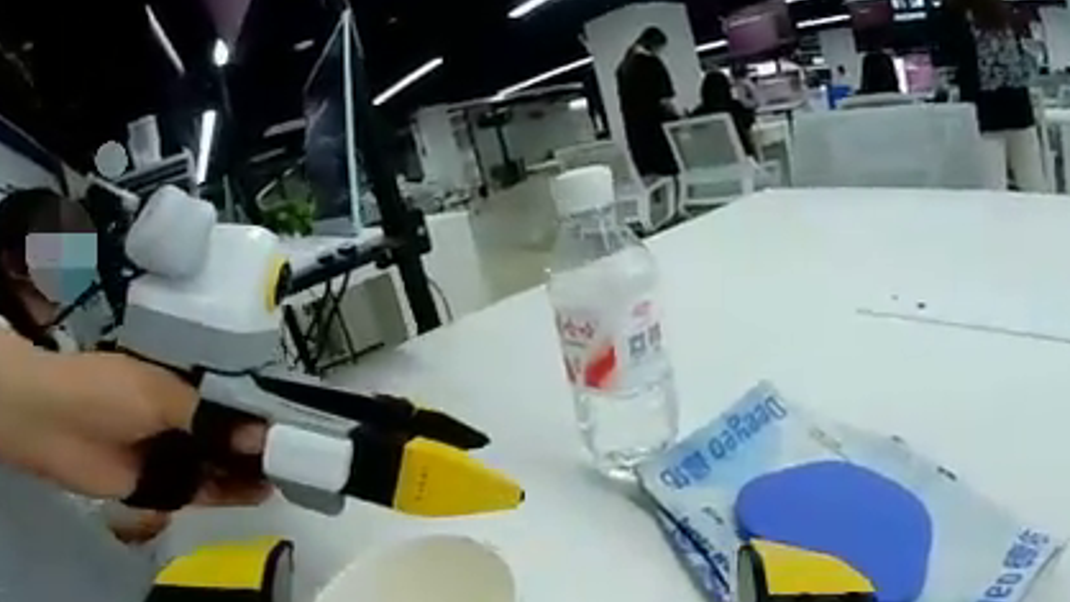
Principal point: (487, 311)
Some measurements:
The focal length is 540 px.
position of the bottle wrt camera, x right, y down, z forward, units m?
(0.051, 0.014, 0.273)
